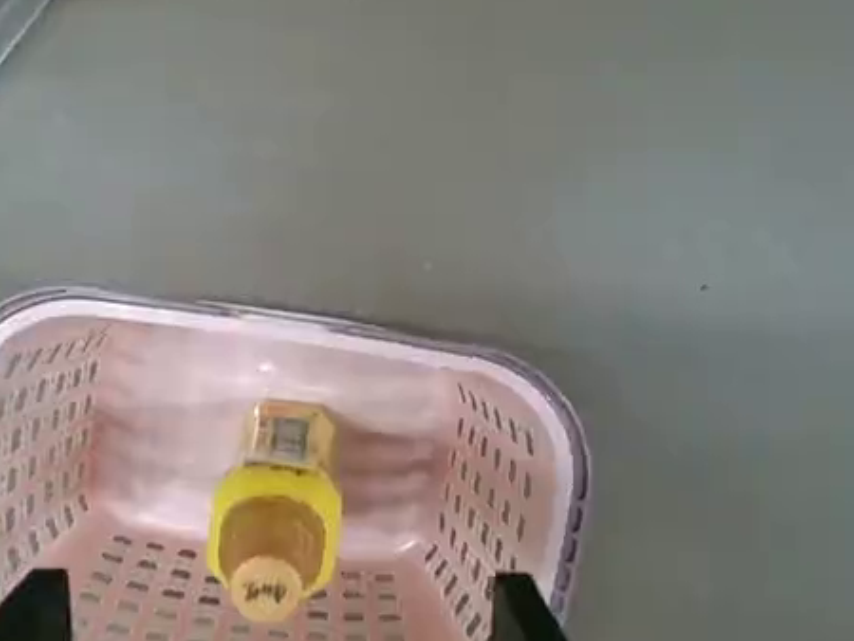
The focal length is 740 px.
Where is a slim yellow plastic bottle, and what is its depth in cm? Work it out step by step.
Pixel: (276, 512)
Endpoints: (213, 503), (341, 519)
Size in the image = √((341 - 213)² + (519 - 503)²) = 129 px
Physical size ≈ 5.9 cm
Depth = focal length × physical size / size in the image = 740 × 5.9 / 129 = 33.8 cm
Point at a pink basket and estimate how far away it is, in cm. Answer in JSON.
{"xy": [90, 410], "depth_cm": 48.0}
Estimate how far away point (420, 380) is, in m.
0.497
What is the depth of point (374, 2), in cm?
47.1
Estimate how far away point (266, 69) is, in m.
0.476
